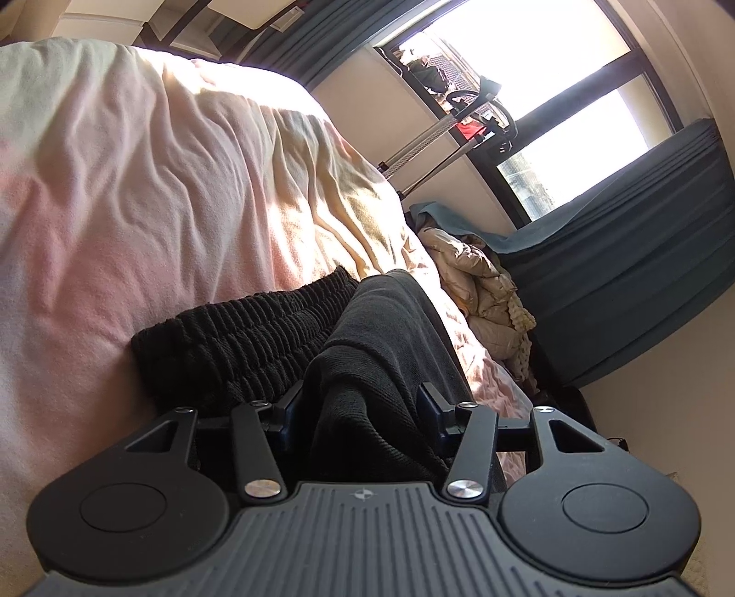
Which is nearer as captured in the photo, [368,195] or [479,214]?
[368,195]

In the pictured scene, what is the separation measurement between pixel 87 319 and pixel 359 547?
134 mm

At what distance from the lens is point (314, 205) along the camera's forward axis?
0.39m

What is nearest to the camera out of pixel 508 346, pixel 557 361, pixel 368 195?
pixel 368 195

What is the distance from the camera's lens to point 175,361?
0.12 meters

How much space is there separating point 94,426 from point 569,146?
206.5cm

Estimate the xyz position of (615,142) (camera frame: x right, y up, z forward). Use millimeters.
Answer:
(1416, 925, 1381)

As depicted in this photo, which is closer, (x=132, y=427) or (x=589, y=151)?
(x=132, y=427)

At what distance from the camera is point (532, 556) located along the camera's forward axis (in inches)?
1.55

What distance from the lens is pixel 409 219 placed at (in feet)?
4.83

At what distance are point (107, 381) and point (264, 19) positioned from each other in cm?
135.4

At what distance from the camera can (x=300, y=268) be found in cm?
29.9

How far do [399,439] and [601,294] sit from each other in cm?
200.3

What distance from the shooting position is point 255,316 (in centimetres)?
14.6

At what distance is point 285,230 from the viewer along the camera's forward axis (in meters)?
0.31

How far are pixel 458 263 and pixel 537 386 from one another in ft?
3.83

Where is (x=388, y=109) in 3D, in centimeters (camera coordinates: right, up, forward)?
(12.1, 95.0, 146.1)

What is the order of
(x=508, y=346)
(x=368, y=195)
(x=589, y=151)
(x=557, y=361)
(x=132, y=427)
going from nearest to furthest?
1. (x=132, y=427)
2. (x=368, y=195)
3. (x=508, y=346)
4. (x=589, y=151)
5. (x=557, y=361)

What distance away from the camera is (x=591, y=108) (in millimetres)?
1342

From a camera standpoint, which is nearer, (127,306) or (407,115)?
(127,306)

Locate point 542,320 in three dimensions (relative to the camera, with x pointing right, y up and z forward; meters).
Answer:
(1.009, -0.077, 1.760)

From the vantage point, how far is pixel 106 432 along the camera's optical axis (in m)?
0.10

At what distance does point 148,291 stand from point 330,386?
10.1 centimetres
